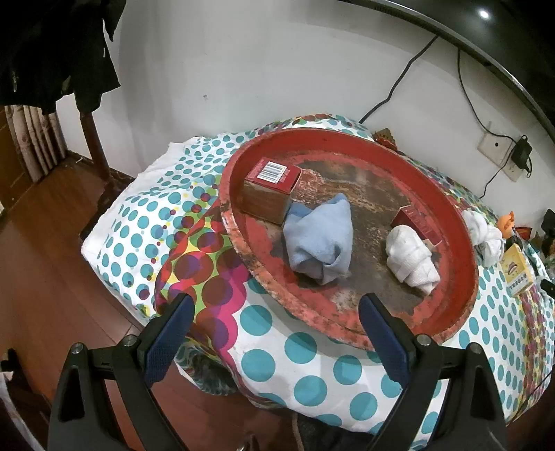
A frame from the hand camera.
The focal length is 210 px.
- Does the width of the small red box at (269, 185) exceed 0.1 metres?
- no
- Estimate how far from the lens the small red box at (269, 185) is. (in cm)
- 18.3 centimetres
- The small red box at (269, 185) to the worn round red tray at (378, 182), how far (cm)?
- 20.9 centimetres
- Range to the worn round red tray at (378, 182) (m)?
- 0.302 metres
